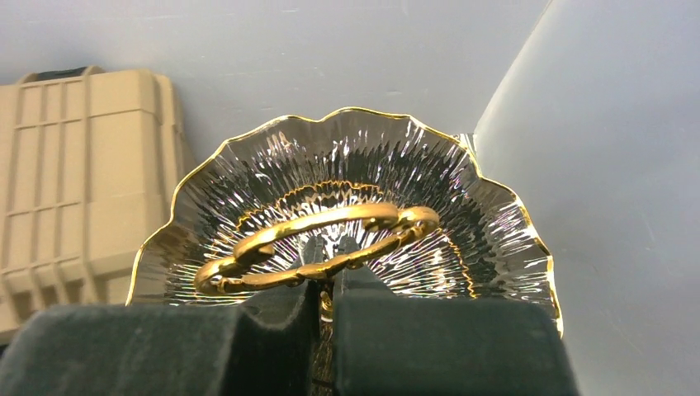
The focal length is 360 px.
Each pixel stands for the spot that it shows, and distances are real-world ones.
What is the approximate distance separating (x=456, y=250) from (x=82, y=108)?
1.170 ft

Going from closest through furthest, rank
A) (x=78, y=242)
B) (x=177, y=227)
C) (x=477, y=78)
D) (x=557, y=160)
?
(x=177, y=227)
(x=78, y=242)
(x=557, y=160)
(x=477, y=78)

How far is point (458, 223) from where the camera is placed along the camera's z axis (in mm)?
160

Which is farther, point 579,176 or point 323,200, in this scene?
point 579,176

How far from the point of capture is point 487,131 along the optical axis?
0.582m

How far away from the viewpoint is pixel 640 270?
1.089ft

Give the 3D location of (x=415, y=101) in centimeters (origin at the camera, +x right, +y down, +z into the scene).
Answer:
(9.5, -14.8, 52.4)

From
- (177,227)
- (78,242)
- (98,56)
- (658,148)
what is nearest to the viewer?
(177,227)

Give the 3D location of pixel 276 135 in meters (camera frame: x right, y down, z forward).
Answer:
(-0.035, -0.031, 0.168)

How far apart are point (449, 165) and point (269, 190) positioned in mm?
84

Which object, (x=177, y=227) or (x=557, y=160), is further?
(x=557, y=160)

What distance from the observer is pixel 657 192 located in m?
0.308

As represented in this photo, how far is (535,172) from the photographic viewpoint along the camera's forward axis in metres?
0.470

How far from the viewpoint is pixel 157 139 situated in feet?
1.101

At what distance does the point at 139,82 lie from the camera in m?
0.346

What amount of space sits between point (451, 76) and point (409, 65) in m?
0.070

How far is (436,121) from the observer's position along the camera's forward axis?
57.9cm

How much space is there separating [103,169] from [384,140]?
26.6 centimetres

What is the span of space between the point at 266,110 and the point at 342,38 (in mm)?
147

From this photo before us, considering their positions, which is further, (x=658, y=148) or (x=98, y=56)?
(x=98, y=56)

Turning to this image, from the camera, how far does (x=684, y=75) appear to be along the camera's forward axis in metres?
0.278

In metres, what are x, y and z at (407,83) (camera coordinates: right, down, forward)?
(0.077, -0.161, 0.488)

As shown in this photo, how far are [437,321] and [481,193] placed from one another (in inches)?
5.28
